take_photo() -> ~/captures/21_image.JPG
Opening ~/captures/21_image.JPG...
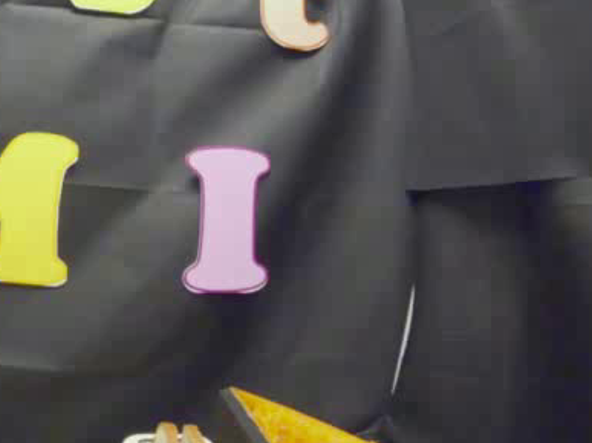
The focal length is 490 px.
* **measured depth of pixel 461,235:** 99cm
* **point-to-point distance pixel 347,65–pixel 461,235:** 49cm
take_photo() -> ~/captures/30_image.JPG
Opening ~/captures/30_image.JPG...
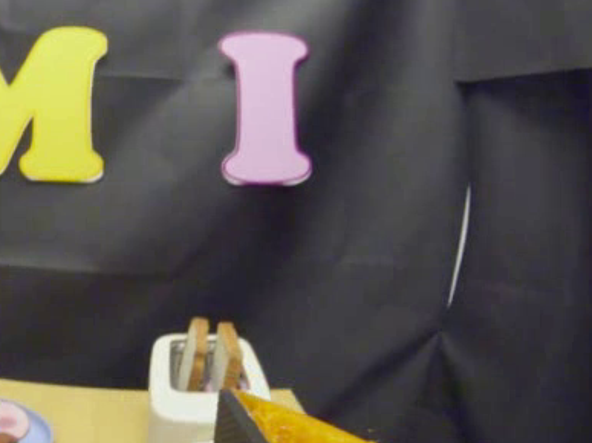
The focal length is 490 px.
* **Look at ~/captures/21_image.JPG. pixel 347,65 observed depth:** 106cm
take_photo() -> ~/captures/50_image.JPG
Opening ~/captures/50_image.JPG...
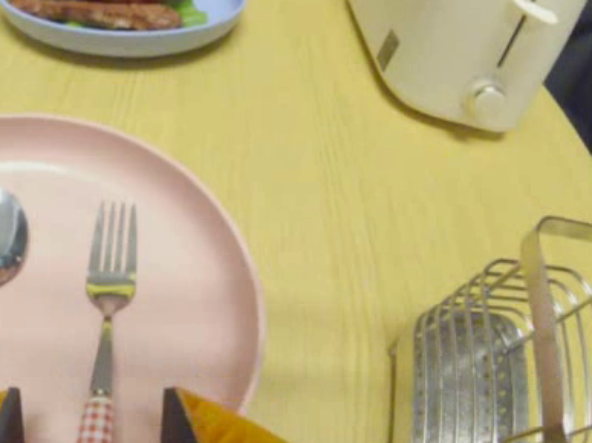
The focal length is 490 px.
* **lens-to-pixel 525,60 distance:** 31cm
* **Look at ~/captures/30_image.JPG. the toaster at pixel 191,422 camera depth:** 41cm
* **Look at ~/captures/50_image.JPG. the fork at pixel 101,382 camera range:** 16cm
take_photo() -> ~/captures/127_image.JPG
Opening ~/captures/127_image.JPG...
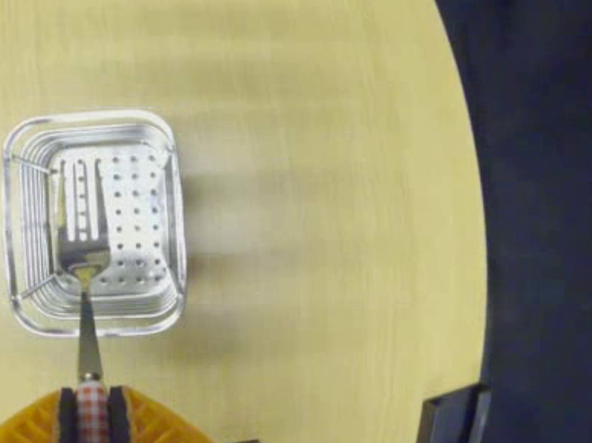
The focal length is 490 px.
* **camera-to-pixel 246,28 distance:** 30cm
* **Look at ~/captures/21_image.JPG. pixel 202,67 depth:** 92cm
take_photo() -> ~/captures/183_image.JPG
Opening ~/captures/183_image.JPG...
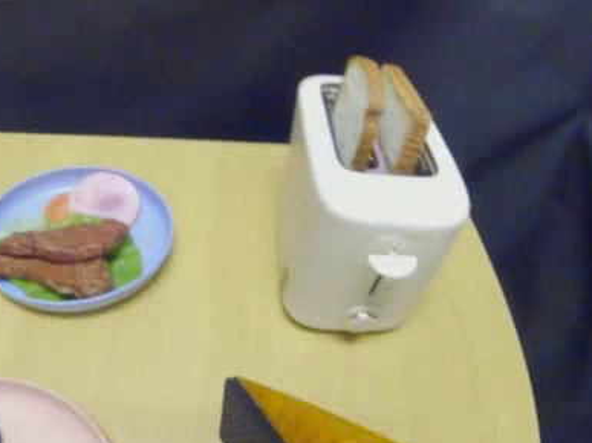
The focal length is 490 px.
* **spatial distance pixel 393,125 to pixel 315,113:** 7cm
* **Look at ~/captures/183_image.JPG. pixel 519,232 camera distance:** 97cm
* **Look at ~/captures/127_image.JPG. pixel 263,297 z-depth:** 31cm
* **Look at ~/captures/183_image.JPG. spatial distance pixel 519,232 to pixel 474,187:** 16cm
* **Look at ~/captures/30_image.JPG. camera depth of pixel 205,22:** 82cm
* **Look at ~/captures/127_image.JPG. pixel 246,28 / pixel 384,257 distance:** 20cm
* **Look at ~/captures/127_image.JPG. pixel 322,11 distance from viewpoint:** 32cm
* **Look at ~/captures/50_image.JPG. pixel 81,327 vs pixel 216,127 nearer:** pixel 81,327
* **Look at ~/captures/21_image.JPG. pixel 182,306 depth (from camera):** 87cm
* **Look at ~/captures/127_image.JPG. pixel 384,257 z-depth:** 34cm
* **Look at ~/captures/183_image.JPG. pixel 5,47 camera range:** 59cm
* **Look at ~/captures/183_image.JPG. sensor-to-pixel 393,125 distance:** 41cm
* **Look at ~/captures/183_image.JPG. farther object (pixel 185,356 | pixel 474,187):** pixel 474,187
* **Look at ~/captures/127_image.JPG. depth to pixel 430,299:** 35cm
